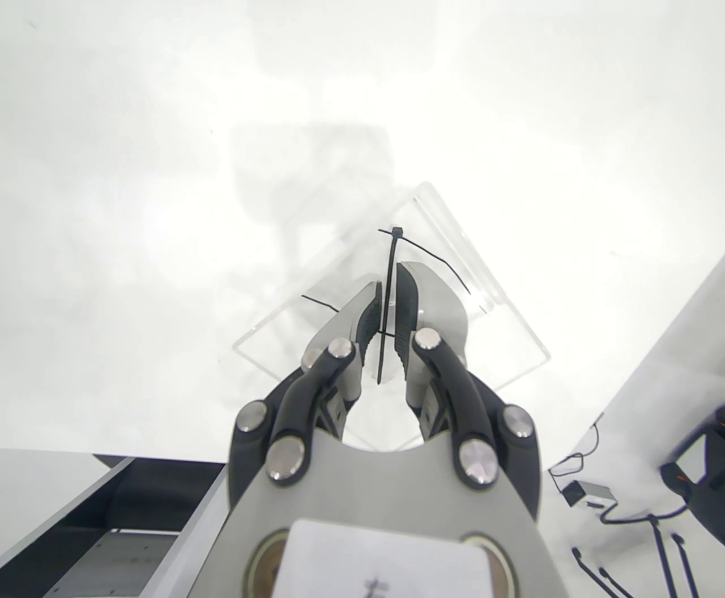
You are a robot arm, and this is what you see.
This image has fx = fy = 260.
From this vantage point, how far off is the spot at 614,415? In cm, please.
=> 124.3cm.
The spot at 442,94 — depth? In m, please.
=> 0.105m.
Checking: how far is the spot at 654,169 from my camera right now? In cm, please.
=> 12.4cm.
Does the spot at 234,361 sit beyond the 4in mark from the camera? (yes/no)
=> Yes.
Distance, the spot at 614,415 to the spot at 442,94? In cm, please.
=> 175.7cm.
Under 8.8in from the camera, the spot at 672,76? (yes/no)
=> Yes.
